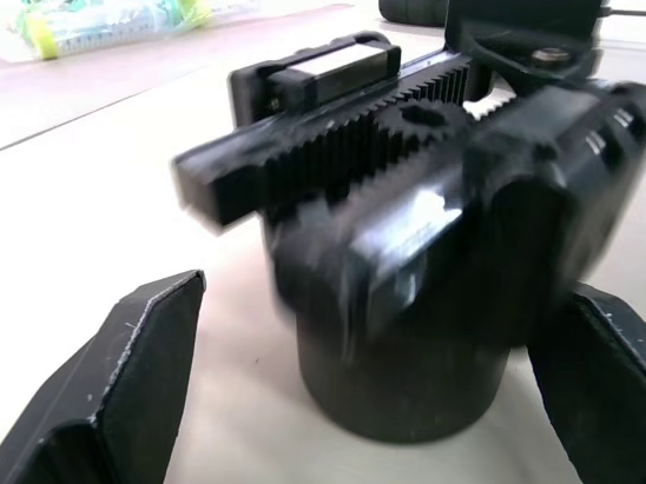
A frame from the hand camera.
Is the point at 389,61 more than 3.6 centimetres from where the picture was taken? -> yep
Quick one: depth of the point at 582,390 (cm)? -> 7.4 centimetres
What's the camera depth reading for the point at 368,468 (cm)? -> 9.2 centimetres
